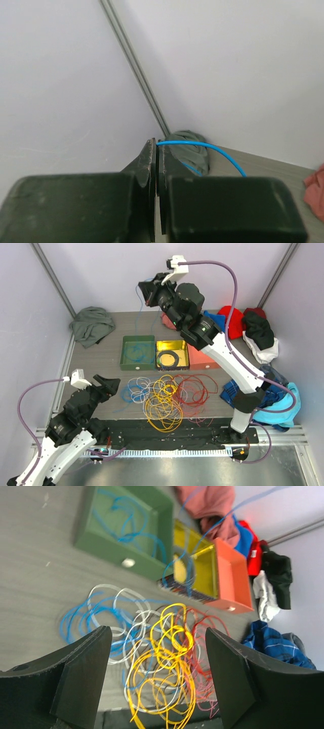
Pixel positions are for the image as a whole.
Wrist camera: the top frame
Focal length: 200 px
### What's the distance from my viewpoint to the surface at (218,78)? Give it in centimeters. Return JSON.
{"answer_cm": 59.5}

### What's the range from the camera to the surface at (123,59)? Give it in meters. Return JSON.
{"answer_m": 0.726}

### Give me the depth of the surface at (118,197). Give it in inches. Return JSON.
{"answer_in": 1.3}

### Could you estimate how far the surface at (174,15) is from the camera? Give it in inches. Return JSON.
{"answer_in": 21.3}

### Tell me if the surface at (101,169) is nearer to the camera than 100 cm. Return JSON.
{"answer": true}

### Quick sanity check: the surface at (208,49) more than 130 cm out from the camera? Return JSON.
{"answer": false}

